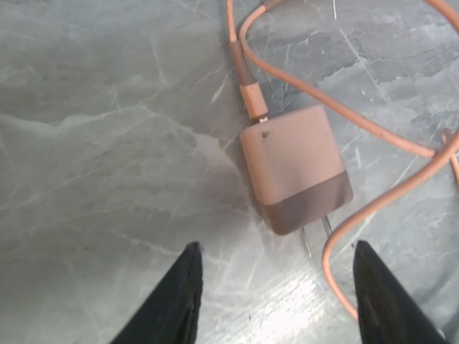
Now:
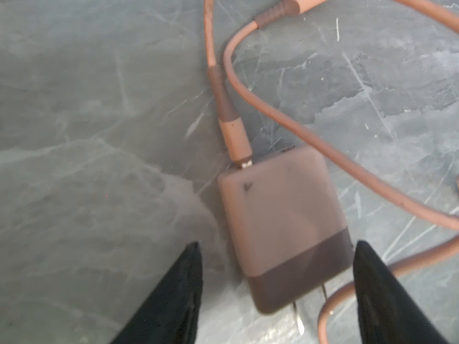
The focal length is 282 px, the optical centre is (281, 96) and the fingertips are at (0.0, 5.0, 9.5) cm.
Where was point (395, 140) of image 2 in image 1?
[389, 104]
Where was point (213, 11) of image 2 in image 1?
out of view
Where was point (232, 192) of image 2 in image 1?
[253, 139]
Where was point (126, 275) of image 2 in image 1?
[170, 213]
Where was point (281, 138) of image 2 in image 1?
[289, 103]
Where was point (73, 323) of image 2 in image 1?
[132, 248]
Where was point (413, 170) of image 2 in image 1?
[405, 128]
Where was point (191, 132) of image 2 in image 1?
[215, 99]
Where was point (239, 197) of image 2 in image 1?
[258, 142]
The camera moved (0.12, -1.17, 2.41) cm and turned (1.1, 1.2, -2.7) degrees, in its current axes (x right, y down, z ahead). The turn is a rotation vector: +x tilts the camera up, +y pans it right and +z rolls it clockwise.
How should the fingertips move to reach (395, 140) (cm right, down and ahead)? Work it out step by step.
In image 1: (389, 104)
Lens distortion: small
With the camera's turn undone = (389, 104) rotated by (-1.1, -1.2, 2.7) degrees = (382, 114)
Parallax in y = 114 - 140 = -26 px
Pixels from centre = 114 - 96 = 18 px
Depth = (focal length · move down - pixels from centre · move ahead) / parallax = (282 · (-1.17) - 18 · 2.41) / (-26) = (-329.94 - 43.38) / (-26) = -373.32 / (-26) = 14.4 cm
Right of the camera = (x - centre x) · depth / focal length = (395 - 281) · 14.4 / 282 = 5.8 cm
Down from the camera = (y - centre y) · depth / focal length = (140 - 96) · 14.4 / 282 = 2.2 cm
From the fingertips = (right, down, depth) - fingertips = (5.8, 2.2, 14.4) - (0.0, 5.0, 9.5) = (5.8, -2.8, 4.9) cm
Between the fingers? no
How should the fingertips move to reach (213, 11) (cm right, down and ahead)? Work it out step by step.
In image 1: out of view, so can't triangulate
Depth by eye ≈ 13.0 cm
Right of the camera ≈ -3.1 cm
Down from the camera ≈ -3.7 cm
From the fingertips = (right, down, depth) - fingertips = (-3.1, -3.7, 13.0) - (0.0, 5.0, 9.5) = (-3.1, -8.7, 3.5) cm
Between the fingers? no
